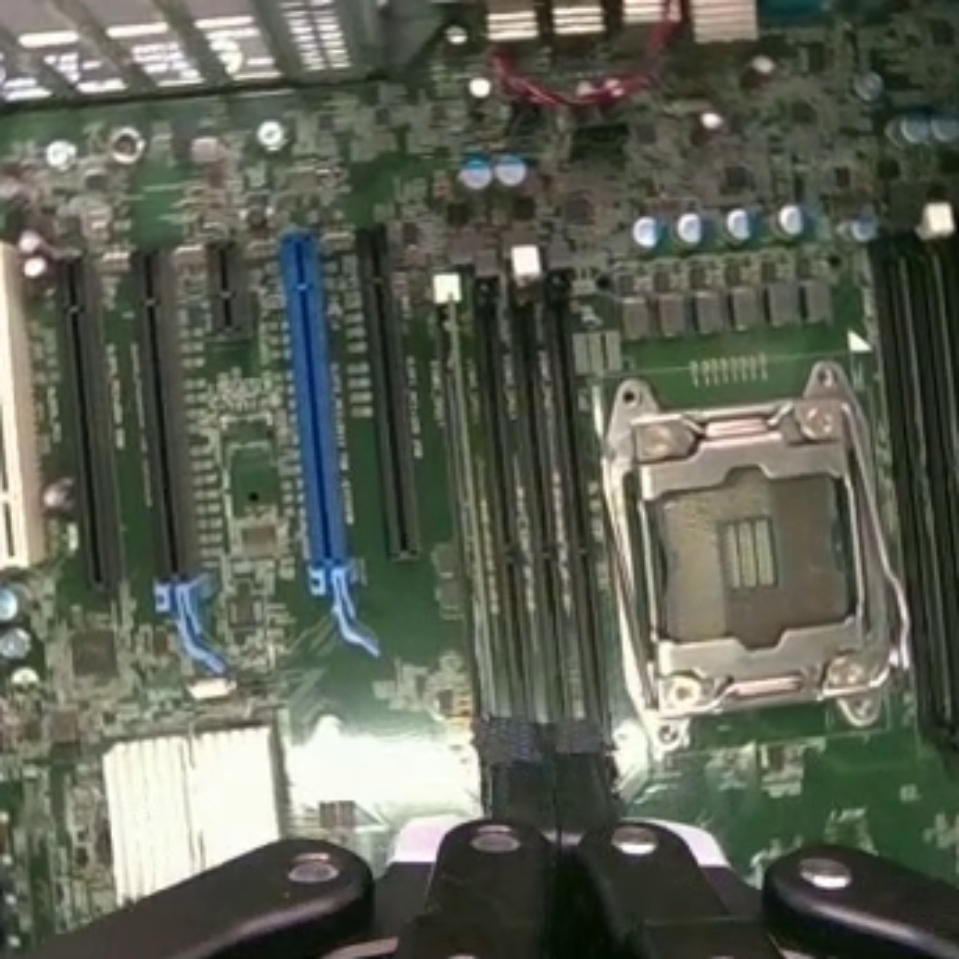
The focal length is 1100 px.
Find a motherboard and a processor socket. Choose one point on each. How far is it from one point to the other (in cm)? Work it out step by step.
Motherboard: pixel (362, 429), depth: about 30.8 cm
Processor socket: pixel (757, 582), depth: about 30.9 cm
Offset in the image plane: about 12.0 cm
Depth offset = 30.9 - 30.8 = 0.1 cm
Total distance = sqrt(offset in the image plane^2 + depth offset^2) = sqrt(12.0^2 + 0.1^2) = 12.0 cm
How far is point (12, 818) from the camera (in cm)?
29.9
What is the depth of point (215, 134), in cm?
30.9
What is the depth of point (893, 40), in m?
0.32
